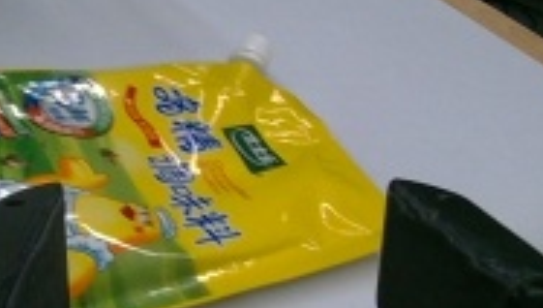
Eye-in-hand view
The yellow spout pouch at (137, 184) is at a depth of 263 mm.
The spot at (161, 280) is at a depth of 230 mm.
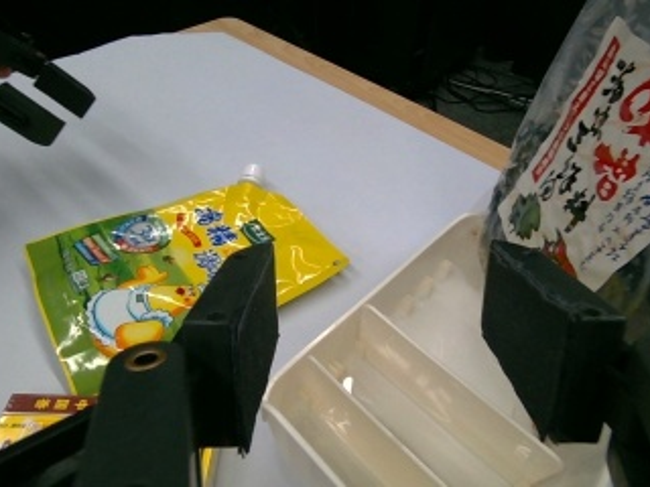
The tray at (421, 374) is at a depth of 254 mm.
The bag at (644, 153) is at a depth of 171 mm.
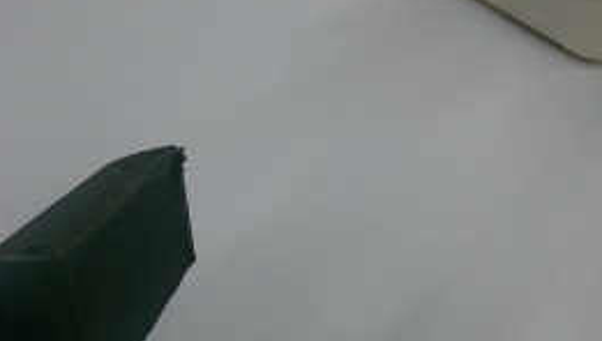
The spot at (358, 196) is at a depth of 245 mm.
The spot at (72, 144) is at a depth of 265 mm.
